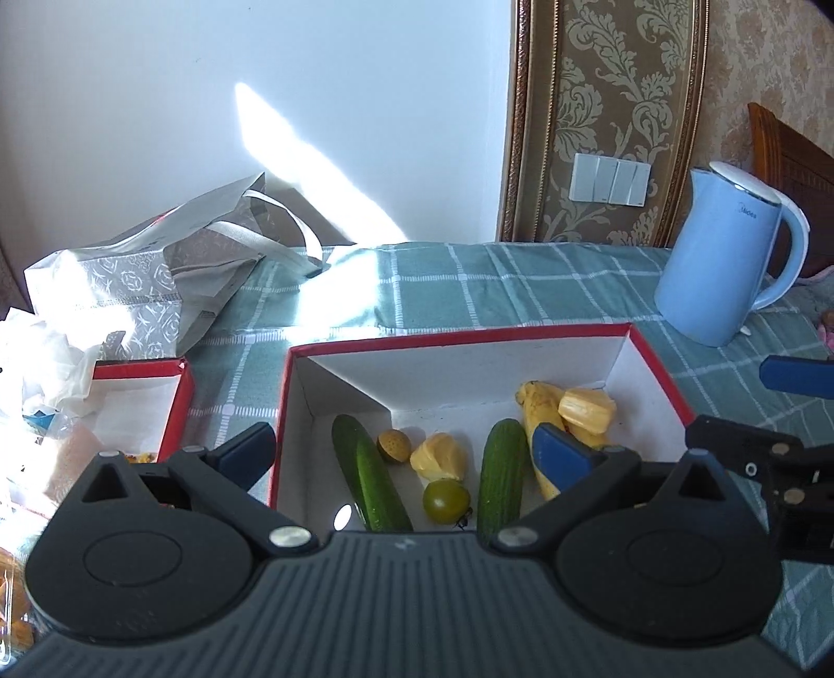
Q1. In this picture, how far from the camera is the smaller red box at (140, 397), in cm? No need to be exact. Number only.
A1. 36

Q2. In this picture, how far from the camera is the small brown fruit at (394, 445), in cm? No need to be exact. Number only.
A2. 31

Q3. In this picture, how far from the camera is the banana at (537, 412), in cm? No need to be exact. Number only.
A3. 30

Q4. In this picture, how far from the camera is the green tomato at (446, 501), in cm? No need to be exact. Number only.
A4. 26

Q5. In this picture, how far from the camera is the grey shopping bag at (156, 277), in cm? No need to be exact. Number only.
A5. 35

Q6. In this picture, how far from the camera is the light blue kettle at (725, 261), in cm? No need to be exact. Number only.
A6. 36

